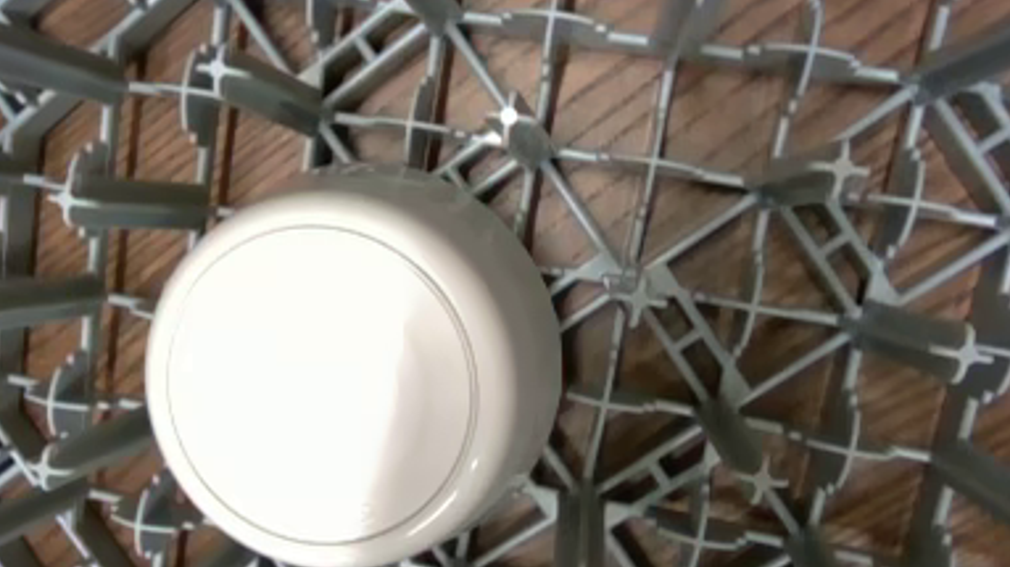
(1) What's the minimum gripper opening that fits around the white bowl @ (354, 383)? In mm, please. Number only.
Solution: 116
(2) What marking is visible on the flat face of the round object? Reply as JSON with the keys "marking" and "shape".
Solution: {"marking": "thin line near the edge", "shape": "circle"}
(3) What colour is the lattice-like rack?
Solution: Grey
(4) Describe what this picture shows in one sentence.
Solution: A glossy white round object, like an upside-down bowl or cup, sits in a grey plastic rack with an open lattice, with a brown wood-grain surface visible underneath.
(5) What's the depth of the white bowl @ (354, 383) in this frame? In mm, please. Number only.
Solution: 216
